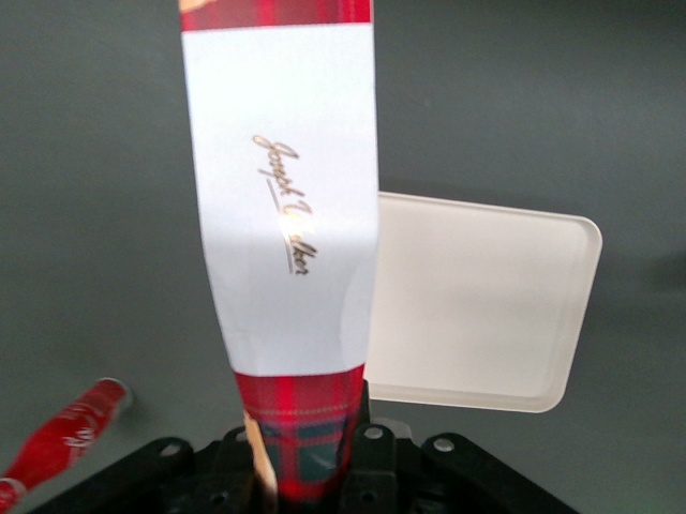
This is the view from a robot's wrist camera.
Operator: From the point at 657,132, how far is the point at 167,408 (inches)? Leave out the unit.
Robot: 27.8
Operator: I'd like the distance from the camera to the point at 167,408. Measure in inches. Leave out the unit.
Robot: 21.9
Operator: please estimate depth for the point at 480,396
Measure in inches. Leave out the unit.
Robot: 22.1
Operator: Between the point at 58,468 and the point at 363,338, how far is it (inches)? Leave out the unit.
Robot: 17.6
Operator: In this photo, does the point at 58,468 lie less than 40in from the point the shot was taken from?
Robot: yes
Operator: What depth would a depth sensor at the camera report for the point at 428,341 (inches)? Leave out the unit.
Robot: 21.7
